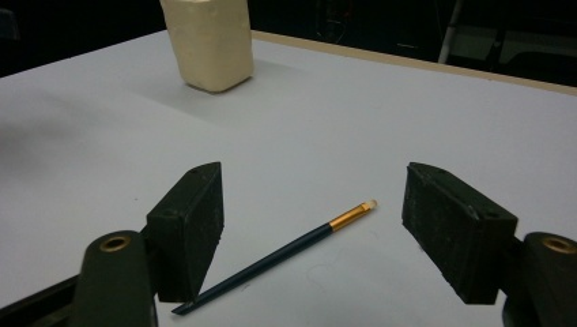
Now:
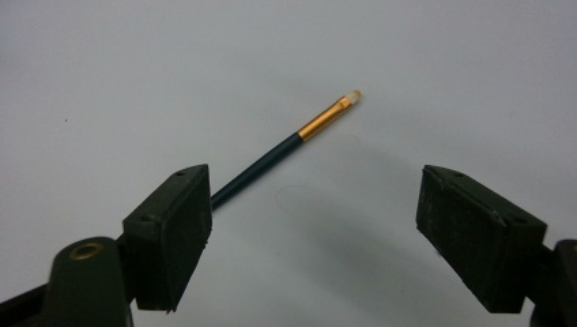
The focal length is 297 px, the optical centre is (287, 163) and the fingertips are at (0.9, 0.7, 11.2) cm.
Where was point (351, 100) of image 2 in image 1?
[370, 205]
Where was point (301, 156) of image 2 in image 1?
[330, 242]
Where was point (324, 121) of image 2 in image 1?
[349, 218]
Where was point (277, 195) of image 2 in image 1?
[308, 271]
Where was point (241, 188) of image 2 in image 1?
[277, 261]
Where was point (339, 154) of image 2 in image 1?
[362, 244]
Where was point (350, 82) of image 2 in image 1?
[369, 194]
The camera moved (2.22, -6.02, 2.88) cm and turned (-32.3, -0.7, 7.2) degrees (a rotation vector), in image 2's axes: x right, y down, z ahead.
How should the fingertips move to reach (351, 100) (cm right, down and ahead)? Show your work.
Match in image 1: (370, 205)
Lens distortion: small
Corrected for the turn = (370, 205) rotated by (32.3, 0.7, -7.2) degrees = (376, 17)
Shift in y = 17 - 100 = -83 px
Pixels from centre = 17 - 163 = -146 px
Depth = (focal length × move down - pixels from centre × move ahead) / shift = (297 × (-6.02) - (-146) × 2.88) / (-83) = (-1787.94 - (-420.48)) / (-83) = -1367.46 / (-83) = 16.5 cm
Right of the camera = (x - centre x) × depth / focal length = (351 - 287) × 16.5 / 297 = 3.6 cm
Down from the camera = (y - centre y) × depth / focal length = (100 - 163) × 16.5 / 297 = -3.5 cm
From the fingertips = (right, down, depth) - fingertips = (3.6, -3.5, 16.5) - (0.9, 0.7, 11.2) = (2.7, -4.2, 5.3) cm
If I closed now, would that point be between the fingertips? no
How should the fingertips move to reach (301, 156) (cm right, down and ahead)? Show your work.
Match in image 1: (330, 242)
Lens distortion: small
Corrected for the turn = (330, 242) rotated by (32.3, 0.7, -7.2) degrees = (333, 64)
Shift in y = 64 - 156 = -92 px
Pixels from centre = 64 - 163 = -99 px
Depth = (focal length × move down - pixels from centre × move ahead) / shift = (297 × (-6.02) - (-99) × 2.88) / (-92) = (-1787.94 - (-285.12)) / (-92) = -1502.82 / (-92) = 16.3 cm
Right of the camera = (x - centre x) × depth / focal length = (301 - 287) × 16.3 / 297 = 0.8 cm
Down from the camera = (y - centre y) × depth / focal length = (156 - 163) × 16.3 / 297 = -0.4 cm
From the fingertips = (right, down, depth) - fingertips = (0.8, -0.4, 16.3) - (0.9, 0.7, 11.2) = (-0.1, -1.1, 5.1) cm
If I closed now, would that point be between the fingertips? no
